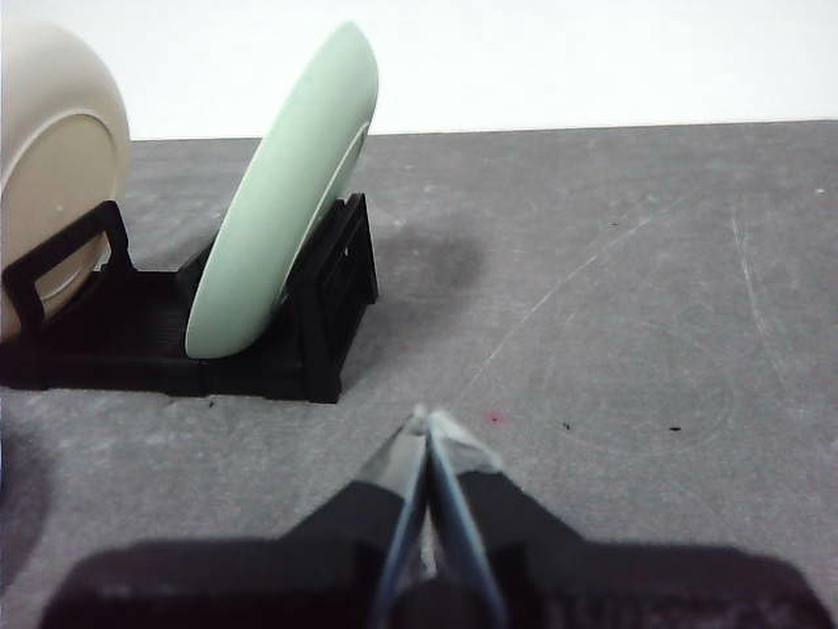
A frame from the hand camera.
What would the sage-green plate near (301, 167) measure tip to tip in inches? 7.0 inches
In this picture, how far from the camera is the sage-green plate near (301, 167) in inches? 9.8 inches
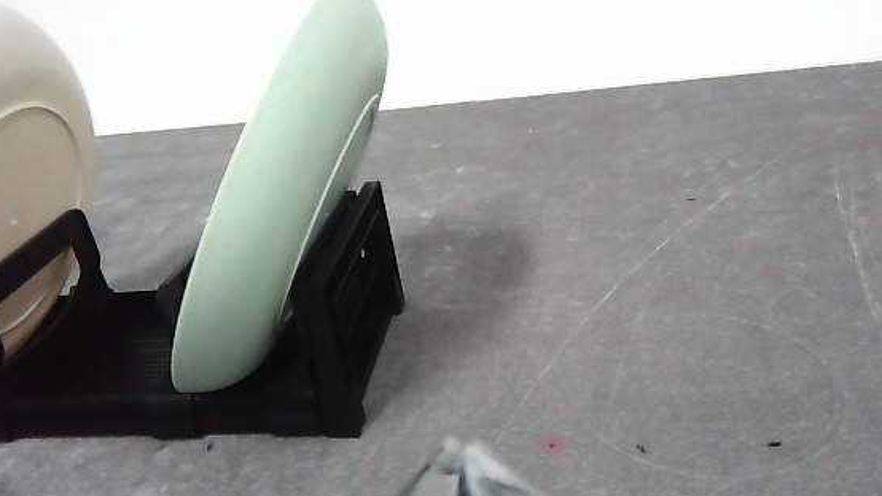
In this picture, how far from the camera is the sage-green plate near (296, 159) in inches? 9.8 inches
